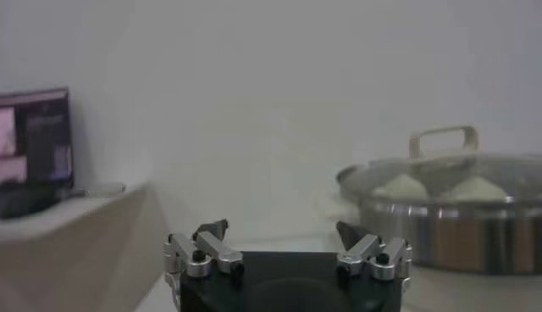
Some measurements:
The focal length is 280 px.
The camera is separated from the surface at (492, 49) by 64.0 cm.
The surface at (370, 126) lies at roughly 69.7 cm from the camera.
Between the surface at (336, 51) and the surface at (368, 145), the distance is 24.6 cm.
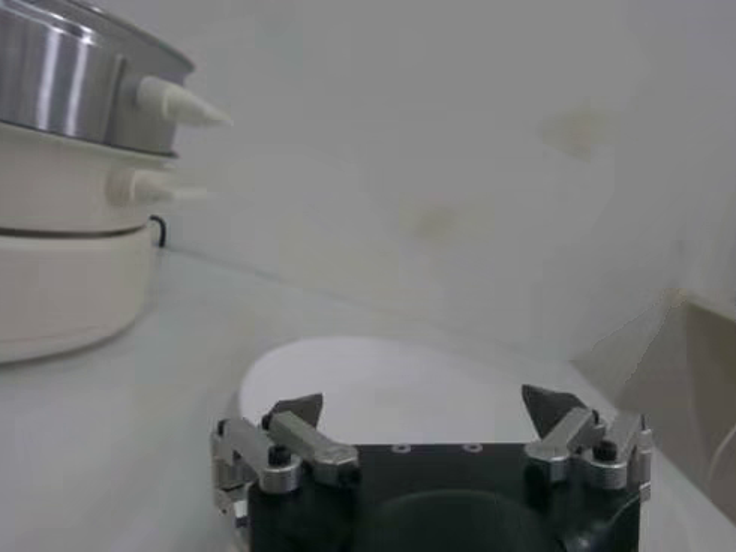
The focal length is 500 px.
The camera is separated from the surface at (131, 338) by 41.8 cm.
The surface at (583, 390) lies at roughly 62.5 cm from the camera.
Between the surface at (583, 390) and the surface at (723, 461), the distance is 22.4 cm.
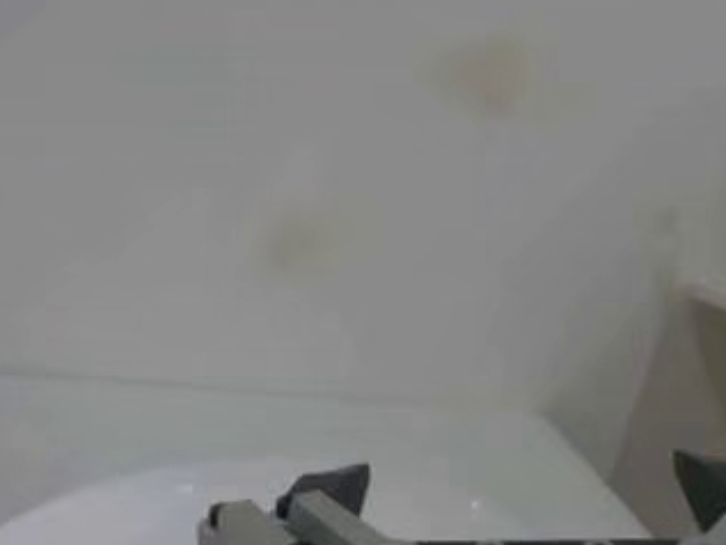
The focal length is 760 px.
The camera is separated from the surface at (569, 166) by 72.0 cm.
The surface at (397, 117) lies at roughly 69.8 cm from the camera.
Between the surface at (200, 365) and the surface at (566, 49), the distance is 45.0 cm.
